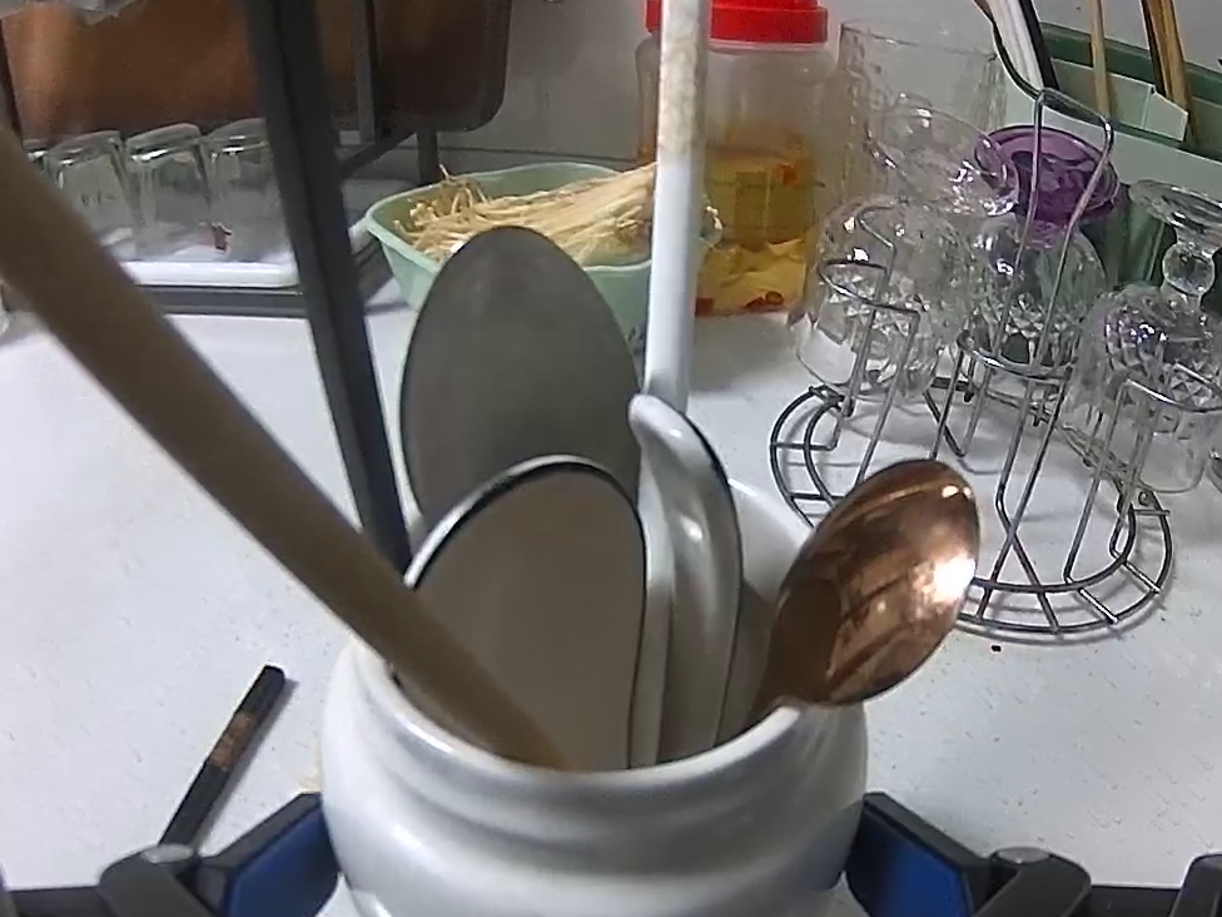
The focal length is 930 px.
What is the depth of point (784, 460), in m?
0.363
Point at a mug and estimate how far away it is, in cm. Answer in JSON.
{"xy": [625, 915], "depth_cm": 9.6}
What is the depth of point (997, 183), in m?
0.290
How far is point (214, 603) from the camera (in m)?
0.301
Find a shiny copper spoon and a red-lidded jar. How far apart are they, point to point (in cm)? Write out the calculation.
Shiny copper spoon: at (875, 586), depth: about 9.6 cm
Red-lidded jar: at (771, 60), depth: about 38.8 cm
Difference in the image plane: about 25.5 cm
Depth difference = 38.8 - 9.6 = 29.2 cm
Total distance = sqrt(difference in the image plane^2 + depth difference^2) = sqrt(25.5^2 + 29.2^2) = 38.8 cm
